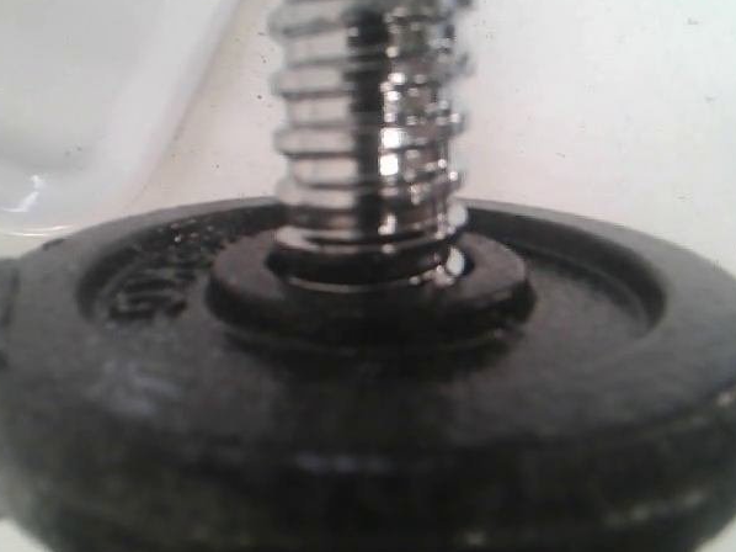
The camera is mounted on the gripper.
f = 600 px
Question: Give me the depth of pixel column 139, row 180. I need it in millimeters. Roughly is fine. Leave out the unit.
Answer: 175

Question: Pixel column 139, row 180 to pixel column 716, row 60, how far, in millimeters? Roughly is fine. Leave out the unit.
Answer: 209

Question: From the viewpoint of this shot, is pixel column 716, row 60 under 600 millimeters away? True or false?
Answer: True.

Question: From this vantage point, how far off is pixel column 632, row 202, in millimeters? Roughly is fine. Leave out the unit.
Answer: 214

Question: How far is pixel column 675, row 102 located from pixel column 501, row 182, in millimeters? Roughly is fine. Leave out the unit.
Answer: 75

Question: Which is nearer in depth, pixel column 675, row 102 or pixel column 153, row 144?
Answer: pixel column 153, row 144

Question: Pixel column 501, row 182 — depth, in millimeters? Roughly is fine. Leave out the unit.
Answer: 204

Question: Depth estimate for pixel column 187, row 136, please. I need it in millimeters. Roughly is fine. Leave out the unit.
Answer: 179

